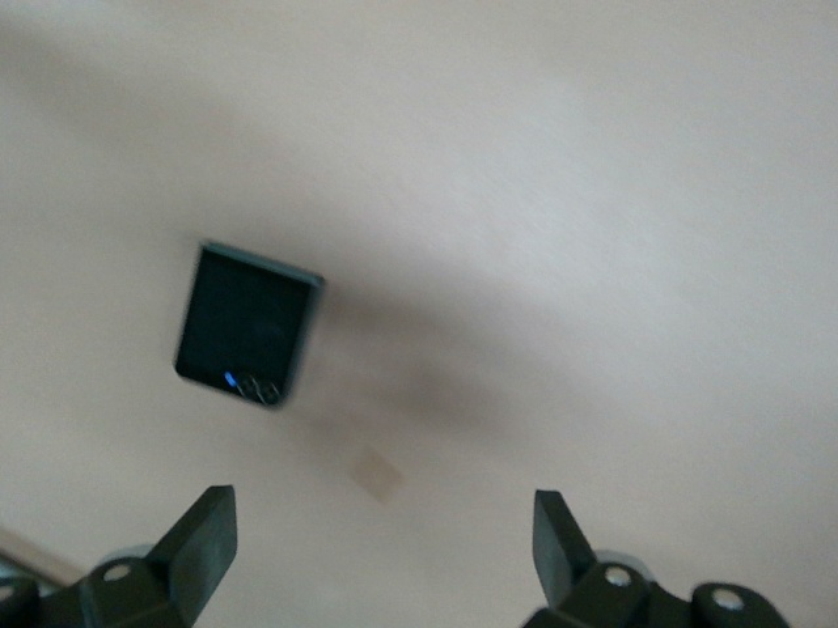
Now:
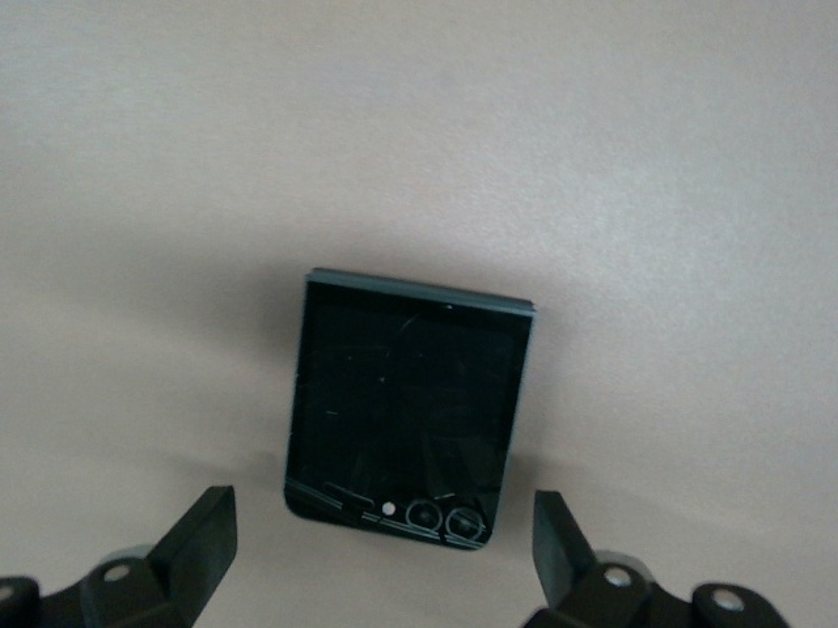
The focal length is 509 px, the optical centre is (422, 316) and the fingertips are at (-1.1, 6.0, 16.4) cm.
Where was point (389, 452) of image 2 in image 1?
[233, 346]
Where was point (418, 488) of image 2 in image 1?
[246, 368]
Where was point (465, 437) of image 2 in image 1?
[273, 345]
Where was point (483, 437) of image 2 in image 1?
[282, 346]
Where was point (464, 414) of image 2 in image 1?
[274, 332]
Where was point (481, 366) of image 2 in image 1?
[286, 308]
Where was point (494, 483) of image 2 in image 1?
[285, 370]
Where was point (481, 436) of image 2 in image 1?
[281, 344]
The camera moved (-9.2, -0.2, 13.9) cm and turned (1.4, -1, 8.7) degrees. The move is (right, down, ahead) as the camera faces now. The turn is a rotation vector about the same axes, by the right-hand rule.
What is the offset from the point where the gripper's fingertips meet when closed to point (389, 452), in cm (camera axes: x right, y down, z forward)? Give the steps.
Same point in image 1: (233, 346)
Lens distortion: small
Without the rotation = (233, 346) rotated by (-1.4, 1, -8.7) degrees = (250, 386)
Disparity in x = 250 − 389 = -139 px
Pixels from centre = 250 − 422 = -172 px
Depth = (focal length × move right − pixels from centre × move ahead) / disparity = (509 × (-9.2) − (-172) × 13.9) / (-139) = (-4682.8 − (-2390.8)) / (-139) = -2292 / (-139) = 16.5 cm
Right of the camera = (x − centre x) × depth / focal length = (389 − 422) × 16.5 / 509 = -1.1 cm
Down from the camera = (y − centre y) × depth / focal length = (452 − 316) × 16.5 / 509 = 4.4 cm
Offset = (right, down, depth) − fingertips = (-1.1, 4.4, 16.5) − (-1.1, 6.0, 16.4) = (0.0, -1.6, 0.1) cm
Would the fingertips close on that exact spot? maybe
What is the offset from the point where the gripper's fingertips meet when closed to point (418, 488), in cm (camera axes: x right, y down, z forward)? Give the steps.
Same point in image 1: (246, 368)
Lens distortion: small
Without the rotation = (246, 368) rotated by (-1.4, 1, -8.7) degrees = (266, 406)
Disparity in x = 266 − 418 = -152 px
Pixels from centre = 266 − 422 = -156 px
Depth = (focal length × move right − pixels from centre × move ahead) / disparity = (509 × (-9.2) − (-156) × 13.9) / (-152) = (-4682.8 − (-2168.4)) / (-152) = -2514.4 / (-152) = 16.5 cm
Right of the camera = (x − centre x) × depth / focal length = (418 − 422) × 16.5 / 509 = -0.1 cm
Down from the camera = (y − centre y) × depth / focal length = (488 − 316) × 16.5 / 509 = 5.6 cm
Offset = (right, down, depth) − fingertips = (-0.1, 5.6, 16.5) − (-1.1, 6.0, 16.4) = (1.0, -0.4, 0.1) cm
Would the fingertips close on that exact spot? yes
